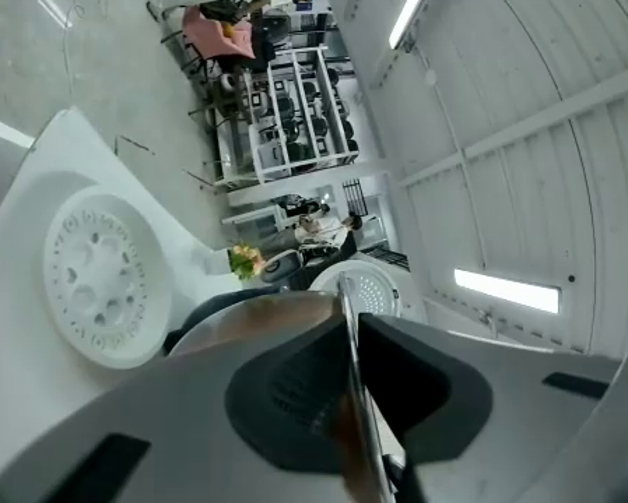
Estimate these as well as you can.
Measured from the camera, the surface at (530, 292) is 1110 mm away.
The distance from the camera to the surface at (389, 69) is 2361 mm.
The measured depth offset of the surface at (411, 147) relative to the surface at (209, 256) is 2109 mm.
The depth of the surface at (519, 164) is 1176 mm.
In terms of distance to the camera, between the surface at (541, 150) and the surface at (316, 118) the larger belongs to the surface at (316, 118).
